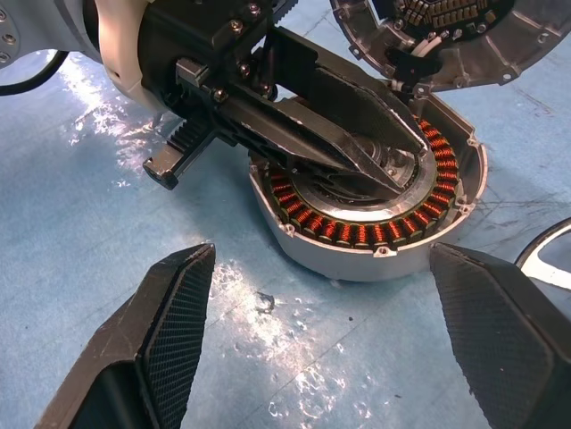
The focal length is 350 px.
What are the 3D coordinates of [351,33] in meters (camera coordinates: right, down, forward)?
(0.031, -0.081, 0.155)

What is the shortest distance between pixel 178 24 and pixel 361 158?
0.08 meters

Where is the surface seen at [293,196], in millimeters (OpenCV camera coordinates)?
(5, -8, 144)

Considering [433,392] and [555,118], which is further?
[555,118]

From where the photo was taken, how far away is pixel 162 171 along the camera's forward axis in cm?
13.9

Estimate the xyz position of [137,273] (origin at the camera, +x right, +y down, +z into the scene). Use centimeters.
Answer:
(-6.7, 2.7, 16.4)

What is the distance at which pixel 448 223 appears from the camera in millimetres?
134

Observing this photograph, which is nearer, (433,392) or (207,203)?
(433,392)

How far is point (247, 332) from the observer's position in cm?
14.6

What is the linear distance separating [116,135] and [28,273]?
0.10 metres

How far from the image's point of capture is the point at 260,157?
15.3 cm

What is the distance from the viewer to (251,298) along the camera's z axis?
154mm

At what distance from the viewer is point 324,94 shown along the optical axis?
0.15m

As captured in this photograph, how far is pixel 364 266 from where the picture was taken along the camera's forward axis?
0.13 meters

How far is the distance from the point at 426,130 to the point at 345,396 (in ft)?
0.38

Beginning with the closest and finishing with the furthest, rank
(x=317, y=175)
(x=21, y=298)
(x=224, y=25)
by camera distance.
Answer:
(x=224, y=25), (x=317, y=175), (x=21, y=298)

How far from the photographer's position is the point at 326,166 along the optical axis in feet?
0.42

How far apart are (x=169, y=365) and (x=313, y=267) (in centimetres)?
8.3

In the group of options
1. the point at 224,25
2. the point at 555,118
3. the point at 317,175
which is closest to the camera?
the point at 224,25

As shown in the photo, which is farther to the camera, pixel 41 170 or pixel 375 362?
pixel 41 170

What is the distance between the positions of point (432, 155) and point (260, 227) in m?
0.08

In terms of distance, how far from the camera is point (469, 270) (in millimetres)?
81

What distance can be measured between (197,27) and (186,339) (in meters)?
0.10
